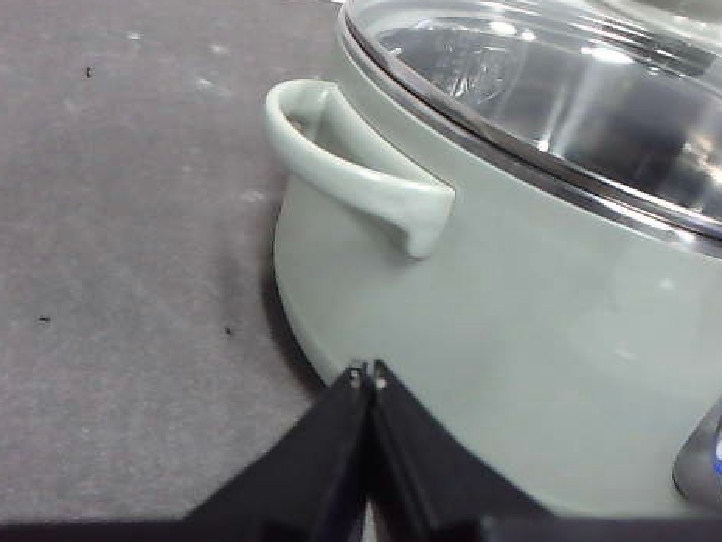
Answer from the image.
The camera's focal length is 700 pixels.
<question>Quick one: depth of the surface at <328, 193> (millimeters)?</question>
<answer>The camera is 211mm from the surface at <328, 193>.</answer>
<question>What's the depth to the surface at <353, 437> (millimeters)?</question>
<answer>Around 106mm.</answer>
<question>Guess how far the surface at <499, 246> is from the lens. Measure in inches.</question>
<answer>It's about 8.1in away.</answer>
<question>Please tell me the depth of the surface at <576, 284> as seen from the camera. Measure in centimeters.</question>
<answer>That's 19.8cm.</answer>
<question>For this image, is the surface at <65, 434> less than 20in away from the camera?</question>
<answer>Yep.</answer>
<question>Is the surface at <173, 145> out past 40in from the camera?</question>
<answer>Nope.</answer>
